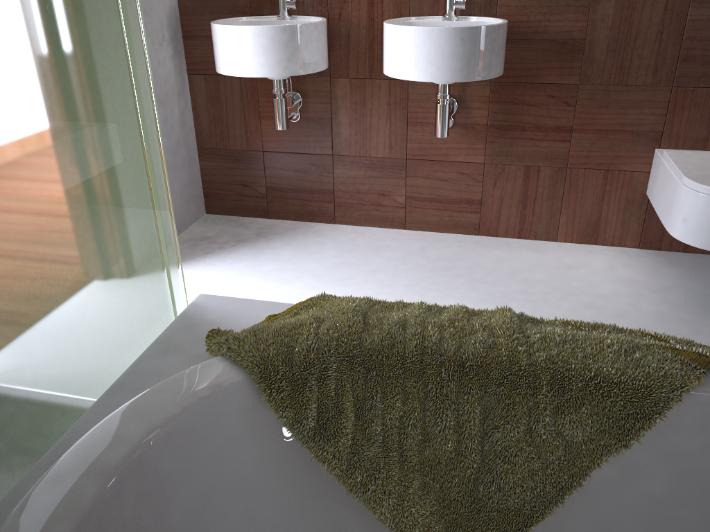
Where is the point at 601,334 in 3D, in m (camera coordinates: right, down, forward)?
(0.42, 0.12, 1.04)

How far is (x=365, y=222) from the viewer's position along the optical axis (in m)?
2.71

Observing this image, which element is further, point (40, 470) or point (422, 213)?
point (422, 213)

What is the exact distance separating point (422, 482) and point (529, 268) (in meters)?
1.48

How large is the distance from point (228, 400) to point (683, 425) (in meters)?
0.68

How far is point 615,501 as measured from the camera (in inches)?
38.9

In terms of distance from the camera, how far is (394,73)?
2.05 m

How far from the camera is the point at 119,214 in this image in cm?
99

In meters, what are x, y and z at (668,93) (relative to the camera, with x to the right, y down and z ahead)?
(1.12, -0.62, 2.20)

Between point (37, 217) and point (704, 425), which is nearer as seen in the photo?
point (37, 217)

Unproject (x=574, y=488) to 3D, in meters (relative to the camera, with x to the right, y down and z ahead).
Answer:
(0.34, 0.34, 0.95)

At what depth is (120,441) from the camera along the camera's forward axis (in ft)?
2.69

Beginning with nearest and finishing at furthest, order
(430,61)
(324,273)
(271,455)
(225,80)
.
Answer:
(271,455) → (430,61) → (324,273) → (225,80)

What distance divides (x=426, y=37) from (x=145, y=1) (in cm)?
108

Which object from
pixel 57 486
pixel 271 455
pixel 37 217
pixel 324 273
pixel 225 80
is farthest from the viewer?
pixel 225 80

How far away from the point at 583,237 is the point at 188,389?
6.54 ft

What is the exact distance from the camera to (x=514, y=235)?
8.42 ft

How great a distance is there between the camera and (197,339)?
3.62ft

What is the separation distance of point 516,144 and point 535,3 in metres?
0.51

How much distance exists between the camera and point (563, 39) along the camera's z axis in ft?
7.22

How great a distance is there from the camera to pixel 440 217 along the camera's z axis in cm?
261

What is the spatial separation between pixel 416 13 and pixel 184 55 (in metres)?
0.98

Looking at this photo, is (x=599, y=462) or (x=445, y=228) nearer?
(x=599, y=462)
